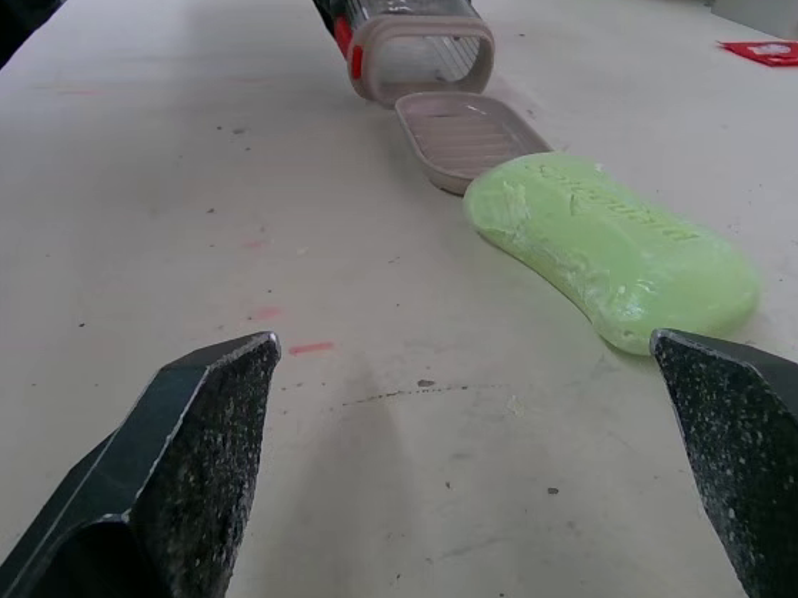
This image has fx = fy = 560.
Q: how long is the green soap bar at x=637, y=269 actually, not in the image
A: 8.8 cm
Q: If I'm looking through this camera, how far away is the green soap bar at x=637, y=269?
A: 14.5 cm
